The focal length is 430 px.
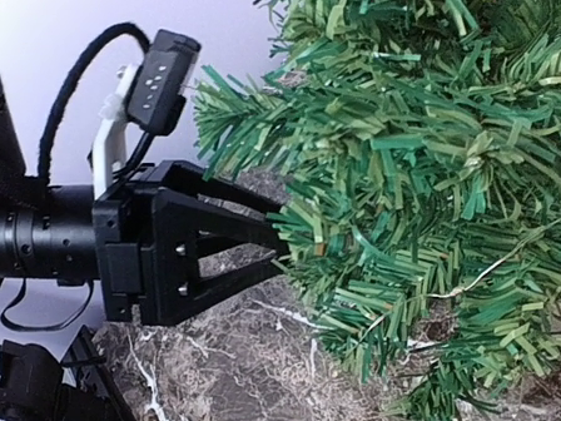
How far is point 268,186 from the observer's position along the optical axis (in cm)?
49.6

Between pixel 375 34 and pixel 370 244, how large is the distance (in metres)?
0.059

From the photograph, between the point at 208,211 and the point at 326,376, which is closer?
the point at 208,211

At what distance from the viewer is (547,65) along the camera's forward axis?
0.102m

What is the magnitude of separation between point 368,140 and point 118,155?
158mm

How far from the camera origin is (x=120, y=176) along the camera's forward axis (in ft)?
0.680

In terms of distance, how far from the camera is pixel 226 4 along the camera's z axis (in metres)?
0.663

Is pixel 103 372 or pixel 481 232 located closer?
pixel 481 232

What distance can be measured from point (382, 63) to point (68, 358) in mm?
647

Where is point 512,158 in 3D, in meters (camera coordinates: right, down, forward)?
(0.043, -0.010, 0.072)

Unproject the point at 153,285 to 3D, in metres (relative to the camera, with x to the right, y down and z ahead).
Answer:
(-0.060, 0.035, 0.195)

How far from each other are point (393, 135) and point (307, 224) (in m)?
0.048

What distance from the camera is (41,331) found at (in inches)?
22.45

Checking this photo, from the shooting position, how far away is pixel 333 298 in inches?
6.70

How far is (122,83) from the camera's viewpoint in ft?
0.656

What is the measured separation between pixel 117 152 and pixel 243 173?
1.131ft

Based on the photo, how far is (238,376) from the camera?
1.168ft

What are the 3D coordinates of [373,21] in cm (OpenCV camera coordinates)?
(2.6, -5.1, 10.6)

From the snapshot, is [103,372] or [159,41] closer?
[159,41]

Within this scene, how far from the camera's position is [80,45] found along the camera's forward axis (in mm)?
535

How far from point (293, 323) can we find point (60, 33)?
0.498m

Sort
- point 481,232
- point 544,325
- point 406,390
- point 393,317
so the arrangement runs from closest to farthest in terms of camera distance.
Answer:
point 544,325, point 481,232, point 393,317, point 406,390

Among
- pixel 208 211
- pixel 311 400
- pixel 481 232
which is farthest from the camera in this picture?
pixel 311 400
